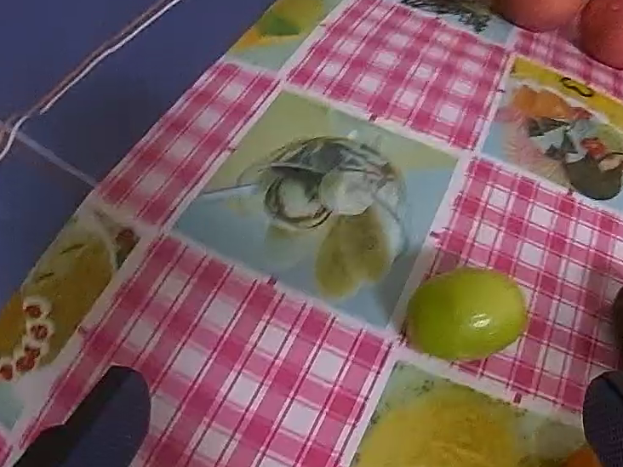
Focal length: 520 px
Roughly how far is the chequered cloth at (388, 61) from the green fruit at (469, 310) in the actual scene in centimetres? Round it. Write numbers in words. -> Nineteen centimetres.
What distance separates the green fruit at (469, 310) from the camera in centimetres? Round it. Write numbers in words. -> Twenty centimetres.
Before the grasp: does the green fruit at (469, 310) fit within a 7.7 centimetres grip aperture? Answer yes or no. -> Yes.
